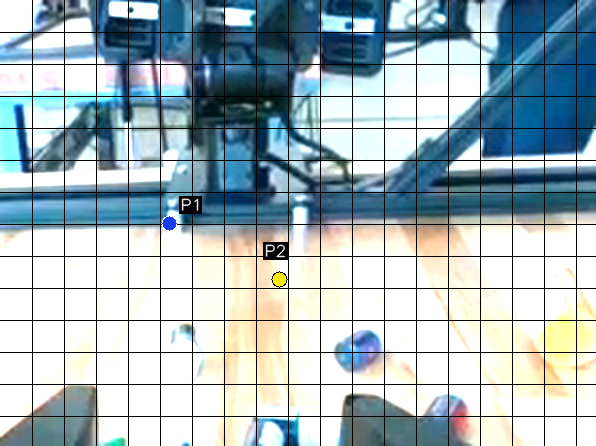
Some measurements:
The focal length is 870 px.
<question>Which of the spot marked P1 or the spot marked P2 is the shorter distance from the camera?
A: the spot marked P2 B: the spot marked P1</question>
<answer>A</answer>
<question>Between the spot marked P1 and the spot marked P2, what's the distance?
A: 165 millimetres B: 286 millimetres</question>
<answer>A</answer>
